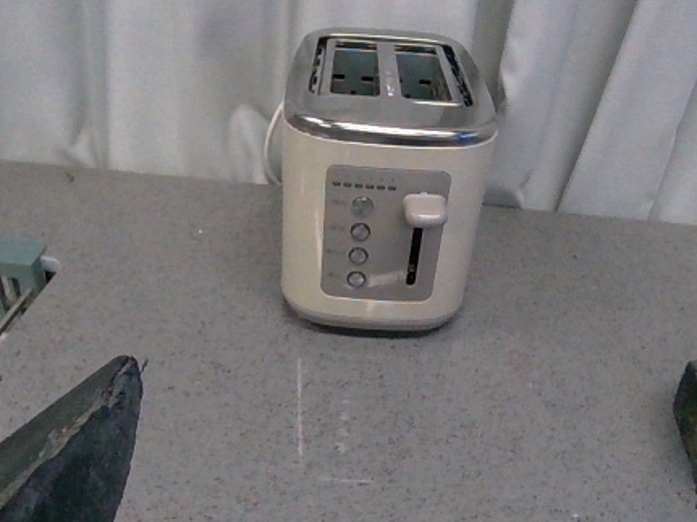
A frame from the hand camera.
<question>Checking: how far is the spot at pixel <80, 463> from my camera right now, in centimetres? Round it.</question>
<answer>8 centimetres.</answer>
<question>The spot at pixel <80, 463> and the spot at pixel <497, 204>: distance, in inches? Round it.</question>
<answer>27 inches.</answer>
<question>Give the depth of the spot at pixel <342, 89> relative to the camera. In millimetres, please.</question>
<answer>554 millimetres.</answer>
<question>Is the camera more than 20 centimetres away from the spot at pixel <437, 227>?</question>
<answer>Yes.</answer>
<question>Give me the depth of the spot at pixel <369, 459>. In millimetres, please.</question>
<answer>421 millimetres.</answer>
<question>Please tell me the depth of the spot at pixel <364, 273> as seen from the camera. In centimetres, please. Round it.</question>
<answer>48 centimetres.</answer>
